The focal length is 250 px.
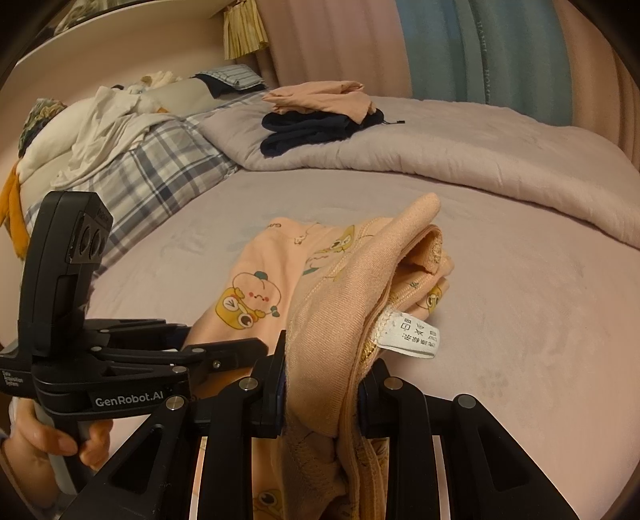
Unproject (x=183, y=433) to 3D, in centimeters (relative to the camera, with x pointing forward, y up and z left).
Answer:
(5.3, -4.9, 4.0)

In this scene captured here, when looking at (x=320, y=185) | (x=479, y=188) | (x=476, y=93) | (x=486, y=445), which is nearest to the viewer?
(x=486, y=445)

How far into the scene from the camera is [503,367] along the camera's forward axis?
6.43 inches

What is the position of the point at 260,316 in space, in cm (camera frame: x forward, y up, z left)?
(15.7, -3.0, 3.8)

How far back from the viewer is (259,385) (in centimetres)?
7.6

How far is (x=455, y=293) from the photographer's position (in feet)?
0.77

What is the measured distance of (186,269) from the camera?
1.259ft

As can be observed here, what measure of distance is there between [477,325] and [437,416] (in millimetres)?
183

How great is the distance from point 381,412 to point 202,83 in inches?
49.35

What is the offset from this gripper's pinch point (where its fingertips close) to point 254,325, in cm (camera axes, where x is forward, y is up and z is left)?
(2.4, 0.1, 4.2)

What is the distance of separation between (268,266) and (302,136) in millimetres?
502

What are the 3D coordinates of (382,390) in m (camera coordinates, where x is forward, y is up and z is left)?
(0.075, -0.041, -0.022)

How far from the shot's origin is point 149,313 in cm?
31.8

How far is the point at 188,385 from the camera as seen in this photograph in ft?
0.29

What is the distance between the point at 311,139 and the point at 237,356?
1.852ft

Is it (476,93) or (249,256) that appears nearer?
(249,256)

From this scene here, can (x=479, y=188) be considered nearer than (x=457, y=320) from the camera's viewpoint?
No

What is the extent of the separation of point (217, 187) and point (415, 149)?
548 mm

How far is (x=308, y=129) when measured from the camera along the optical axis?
1.744 ft

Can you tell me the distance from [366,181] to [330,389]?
471 mm

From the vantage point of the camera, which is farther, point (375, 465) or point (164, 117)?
point (164, 117)

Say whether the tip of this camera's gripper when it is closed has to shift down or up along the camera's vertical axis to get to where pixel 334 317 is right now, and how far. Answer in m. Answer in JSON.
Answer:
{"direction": "up", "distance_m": 0.020}

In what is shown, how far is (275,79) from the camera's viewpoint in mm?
1074

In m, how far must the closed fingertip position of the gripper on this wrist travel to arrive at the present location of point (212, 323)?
0.07

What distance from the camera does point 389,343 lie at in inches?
3.67

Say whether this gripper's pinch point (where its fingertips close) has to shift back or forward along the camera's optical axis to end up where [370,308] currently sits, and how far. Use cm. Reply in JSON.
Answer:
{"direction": "back", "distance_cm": 4.0}

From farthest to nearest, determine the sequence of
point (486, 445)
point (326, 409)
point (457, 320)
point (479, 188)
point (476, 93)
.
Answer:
point (476, 93) → point (479, 188) → point (457, 320) → point (326, 409) → point (486, 445)
